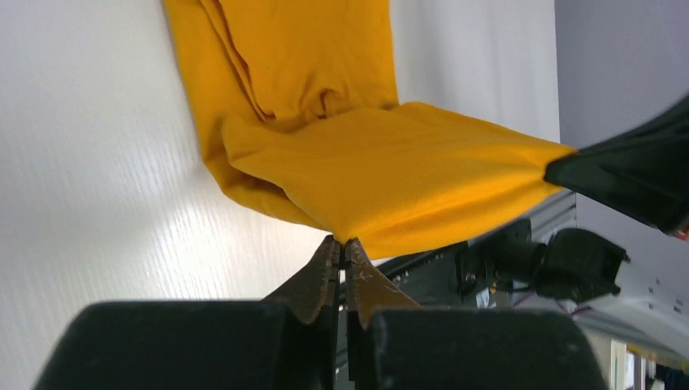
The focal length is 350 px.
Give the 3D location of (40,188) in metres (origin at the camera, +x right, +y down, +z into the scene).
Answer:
(-0.189, -0.007, 0.213)

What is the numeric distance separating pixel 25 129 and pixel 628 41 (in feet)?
2.687

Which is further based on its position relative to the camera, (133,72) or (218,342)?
(133,72)

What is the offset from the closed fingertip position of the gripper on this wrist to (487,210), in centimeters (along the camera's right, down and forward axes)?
(8.9, -1.2, 6.5)

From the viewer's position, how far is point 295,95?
309mm

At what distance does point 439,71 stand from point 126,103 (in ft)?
1.110

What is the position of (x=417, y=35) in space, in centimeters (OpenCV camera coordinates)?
(8.2, -18.9, 40.2)

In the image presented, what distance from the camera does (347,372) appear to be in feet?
1.169

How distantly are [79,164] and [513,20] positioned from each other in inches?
22.68

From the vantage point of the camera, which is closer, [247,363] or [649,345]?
[247,363]

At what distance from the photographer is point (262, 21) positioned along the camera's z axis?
0.284m

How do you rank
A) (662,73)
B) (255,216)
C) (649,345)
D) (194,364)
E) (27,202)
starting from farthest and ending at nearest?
1. (662,73)
2. (649,345)
3. (255,216)
4. (27,202)
5. (194,364)

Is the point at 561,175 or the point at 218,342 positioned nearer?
the point at 218,342

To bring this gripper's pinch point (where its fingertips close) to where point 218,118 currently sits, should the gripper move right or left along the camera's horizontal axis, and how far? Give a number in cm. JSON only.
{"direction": "left", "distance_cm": 9.7}

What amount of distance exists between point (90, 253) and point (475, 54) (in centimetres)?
48.1

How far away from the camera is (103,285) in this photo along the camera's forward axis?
23.6 cm

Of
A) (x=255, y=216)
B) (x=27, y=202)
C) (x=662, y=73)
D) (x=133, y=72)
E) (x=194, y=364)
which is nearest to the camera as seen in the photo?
(x=194, y=364)

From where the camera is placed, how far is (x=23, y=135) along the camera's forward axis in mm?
207

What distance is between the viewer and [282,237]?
1.031 feet

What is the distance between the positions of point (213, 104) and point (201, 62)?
32 millimetres

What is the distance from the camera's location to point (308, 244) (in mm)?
332

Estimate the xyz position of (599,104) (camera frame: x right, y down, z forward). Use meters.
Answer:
(0.476, -0.178, 0.650)

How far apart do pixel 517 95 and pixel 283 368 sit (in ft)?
1.970

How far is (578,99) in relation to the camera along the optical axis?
0.673 meters

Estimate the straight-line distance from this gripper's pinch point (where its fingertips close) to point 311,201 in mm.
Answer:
30

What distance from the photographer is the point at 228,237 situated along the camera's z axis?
28.5 cm

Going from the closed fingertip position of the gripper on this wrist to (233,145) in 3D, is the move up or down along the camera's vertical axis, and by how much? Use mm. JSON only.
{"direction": "up", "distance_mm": 58}
